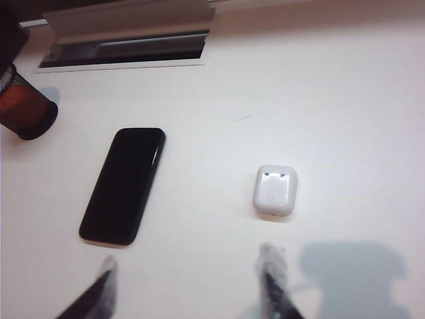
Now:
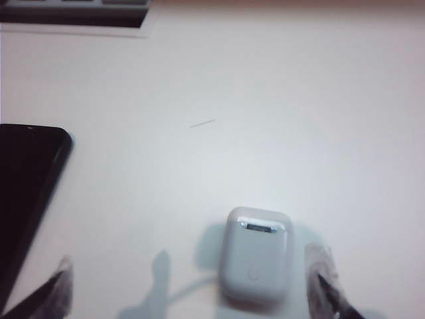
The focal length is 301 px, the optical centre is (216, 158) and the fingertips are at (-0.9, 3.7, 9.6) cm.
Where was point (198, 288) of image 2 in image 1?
[243, 209]
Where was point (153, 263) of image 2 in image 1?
[216, 198]
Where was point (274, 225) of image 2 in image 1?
[284, 173]
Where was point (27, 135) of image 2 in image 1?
[138, 134]
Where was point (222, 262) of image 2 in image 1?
[254, 194]
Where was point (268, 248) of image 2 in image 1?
[279, 185]
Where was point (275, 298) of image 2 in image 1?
[285, 212]
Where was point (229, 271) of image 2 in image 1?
[258, 197]
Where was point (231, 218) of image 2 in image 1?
[259, 172]
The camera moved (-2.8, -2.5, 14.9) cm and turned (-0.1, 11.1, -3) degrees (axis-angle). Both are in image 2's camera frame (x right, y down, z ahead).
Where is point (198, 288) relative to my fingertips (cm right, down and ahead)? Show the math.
Same point in image 1: (243, 209)
Lens distortion: small
Without the rotation = (243, 209) rotated by (0.1, -11.1, 3) degrees = (182, 208)
Shift in y = 208 - 288 = -80 px
Pixels from centre = 208 - 158 = 50 px
Depth = (focal length * move down - pixels from centre * move ahead) / shift = (301 * (-2.5) - 50 * 14.9) / (-80) = (-752.5 - 745) / (-80) = -1497.5 / (-80) = 18.7 cm
Right of the camera = (x - centre x) * depth / focal length = (198 - 216) * 18.7 / 301 = -1.1 cm
Down from the camera = (y - centre y) * depth / focal length = (288 - 158) * 18.7 / 301 = 8.1 cm
From the fingertips = (right, down, depth) - fingertips = (-1.1, 8.1, 18.7) - (-0.9, 3.7, 9.6) = (-0.2, 4.4, 9.1) cm
If I closed now, would that point be between the fingertips? no
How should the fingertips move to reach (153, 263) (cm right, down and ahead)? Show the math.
Same point in image 1: (216, 198)
Lens distortion: small
Without the rotation = (216, 198) rotated by (0.1, -11.1, 3) degrees = (155, 197)
Shift in y = 197 - 263 = -66 px
Pixels from centre = 197 - 158 = 39 px
Depth = (focal length * move down - pixels from centre * move ahead) / shift = (301 * (-2.5) - 39 * 14.9) / (-66) = (-752.5 - 581.1) / (-66) = -1333.6 / (-66) = 20.2 cm
Right of the camera = (x - centre x) * depth / focal length = (153 - 216) * 20.2 / 301 = -4.2 cm
Down from the camera = (y - centre y) * depth / focal length = (263 - 158) * 20.2 / 301 = 7.0 cm
From the fingertips = (right, down, depth) - fingertips = (-4.2, 7.0, 20.2) - (-0.9, 3.7, 9.6) = (-3.3, 3.3, 10.6) cm
If I closed now, would that point be between the fingertips? no
